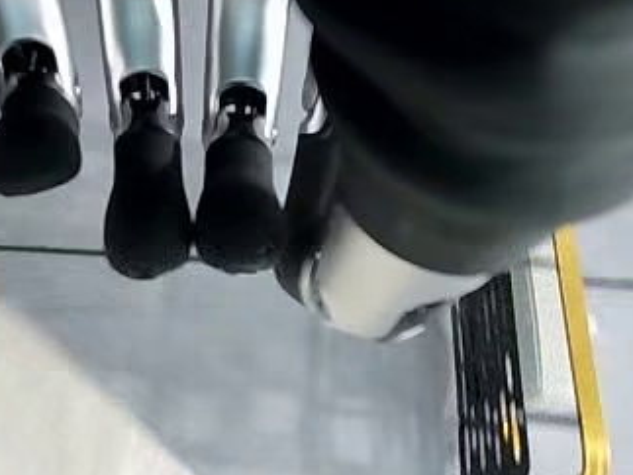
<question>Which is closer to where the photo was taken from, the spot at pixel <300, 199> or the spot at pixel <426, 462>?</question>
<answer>The spot at pixel <300, 199>.</answer>
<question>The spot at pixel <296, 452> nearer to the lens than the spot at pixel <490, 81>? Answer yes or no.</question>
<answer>No.</answer>
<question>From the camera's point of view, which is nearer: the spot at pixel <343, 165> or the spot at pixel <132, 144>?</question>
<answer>The spot at pixel <343, 165>.</answer>
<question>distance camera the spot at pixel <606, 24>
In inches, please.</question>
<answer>About 2.0 inches.</answer>
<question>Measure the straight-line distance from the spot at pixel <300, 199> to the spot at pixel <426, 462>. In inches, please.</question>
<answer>About 17.9 inches.</answer>
